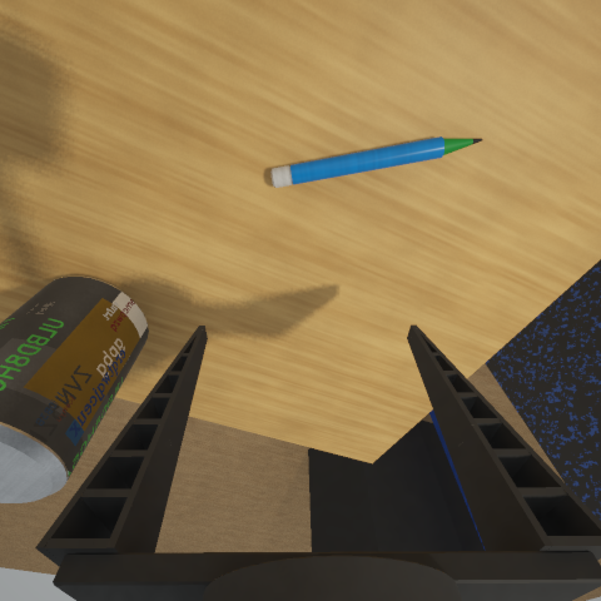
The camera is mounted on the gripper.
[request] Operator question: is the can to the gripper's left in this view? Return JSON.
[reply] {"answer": true}
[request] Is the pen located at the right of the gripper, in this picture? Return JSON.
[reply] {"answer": true}
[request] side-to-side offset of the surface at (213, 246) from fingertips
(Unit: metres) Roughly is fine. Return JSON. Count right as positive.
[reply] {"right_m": -0.06}
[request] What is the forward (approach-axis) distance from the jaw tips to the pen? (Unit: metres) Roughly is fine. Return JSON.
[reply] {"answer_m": 0.05}
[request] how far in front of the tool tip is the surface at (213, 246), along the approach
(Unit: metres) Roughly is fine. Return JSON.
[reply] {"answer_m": 0.06}
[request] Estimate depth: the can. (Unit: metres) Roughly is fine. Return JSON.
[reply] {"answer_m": 0.14}
